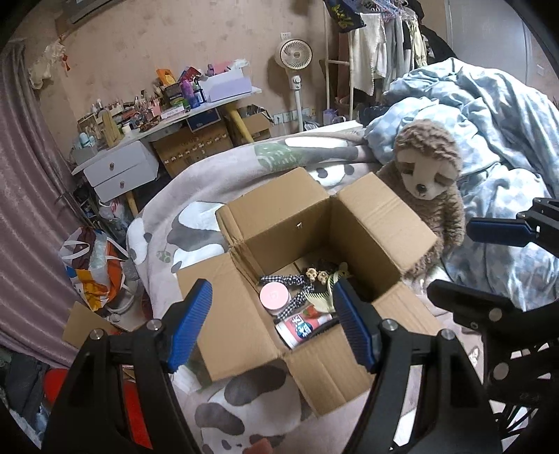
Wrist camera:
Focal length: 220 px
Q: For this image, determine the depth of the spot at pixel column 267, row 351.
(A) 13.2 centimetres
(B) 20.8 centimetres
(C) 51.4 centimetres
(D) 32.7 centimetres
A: B
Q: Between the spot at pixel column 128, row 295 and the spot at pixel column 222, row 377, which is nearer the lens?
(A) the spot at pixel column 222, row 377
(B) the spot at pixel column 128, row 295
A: A
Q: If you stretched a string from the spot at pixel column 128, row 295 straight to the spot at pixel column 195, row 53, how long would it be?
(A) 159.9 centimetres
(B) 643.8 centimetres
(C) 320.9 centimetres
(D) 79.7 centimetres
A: A
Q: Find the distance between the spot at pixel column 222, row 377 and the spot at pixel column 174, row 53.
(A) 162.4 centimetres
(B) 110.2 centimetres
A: A
